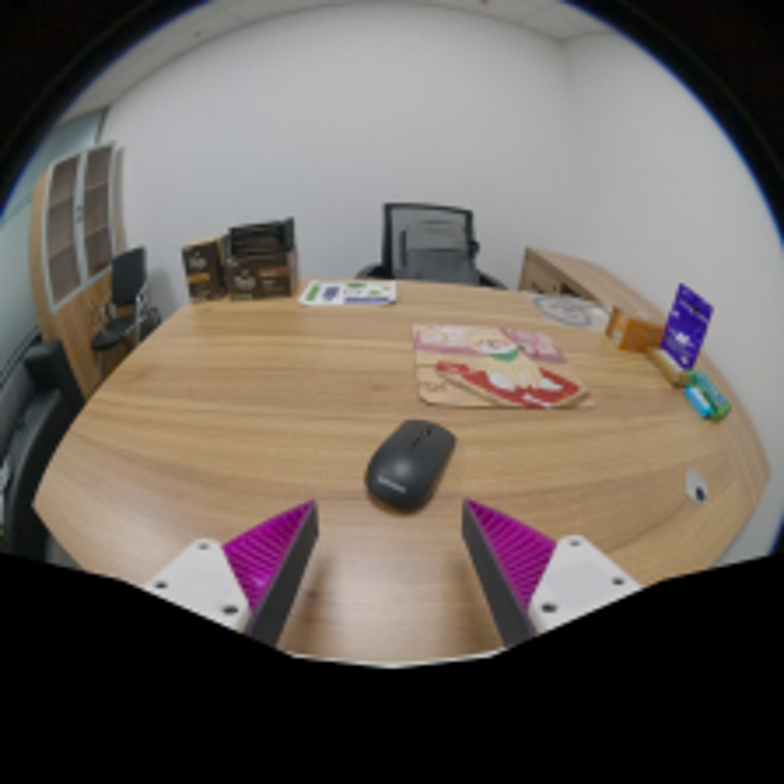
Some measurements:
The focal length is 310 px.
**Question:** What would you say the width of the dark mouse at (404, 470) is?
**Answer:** Something like 5 centimeters.

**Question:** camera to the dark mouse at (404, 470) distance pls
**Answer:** Approximately 25 centimeters.

